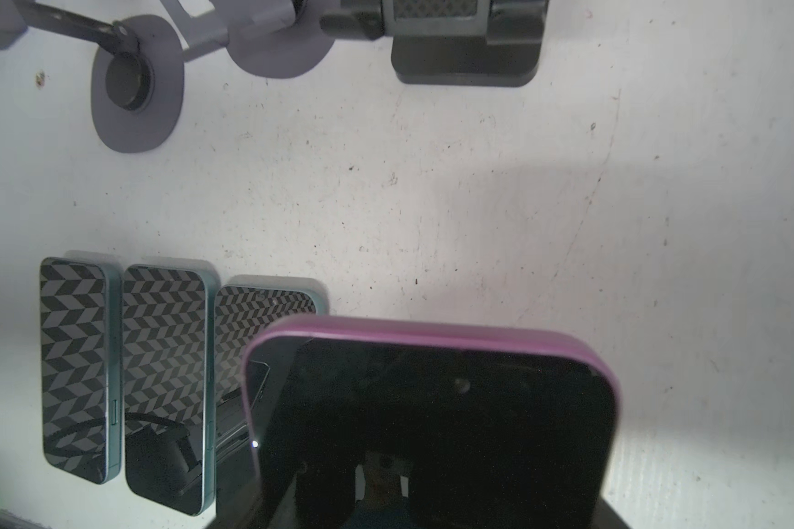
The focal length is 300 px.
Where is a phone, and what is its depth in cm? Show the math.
Position in the image: (79, 288)
Edge pixels: (80, 261), (80, 476)
Size in the image = 476 - 261 = 215 px
Real size: about 14.7 cm
Depth = focal length * real size / size in the image = 300 * 14.7 / 215 = 20.5 cm
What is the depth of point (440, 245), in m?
0.154
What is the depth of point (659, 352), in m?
0.131
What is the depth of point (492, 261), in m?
0.148
